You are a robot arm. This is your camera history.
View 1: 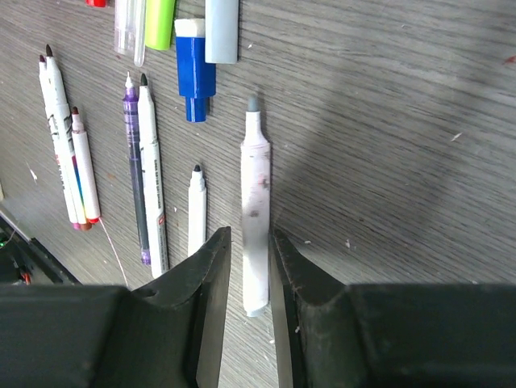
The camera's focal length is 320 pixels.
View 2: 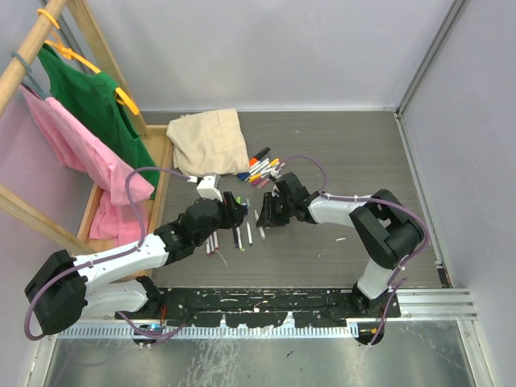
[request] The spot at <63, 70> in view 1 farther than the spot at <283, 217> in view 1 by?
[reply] about 60 mm
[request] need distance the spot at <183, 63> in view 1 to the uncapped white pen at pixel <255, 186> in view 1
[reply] about 59 mm
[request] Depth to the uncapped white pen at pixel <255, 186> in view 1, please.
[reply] about 137 mm
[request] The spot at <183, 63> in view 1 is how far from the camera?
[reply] about 130 mm
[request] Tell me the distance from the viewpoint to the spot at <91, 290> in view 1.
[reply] about 34 mm
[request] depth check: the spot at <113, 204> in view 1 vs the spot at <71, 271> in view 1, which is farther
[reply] the spot at <71, 271> in view 1
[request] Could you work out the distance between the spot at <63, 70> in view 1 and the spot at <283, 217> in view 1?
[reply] about 176 mm
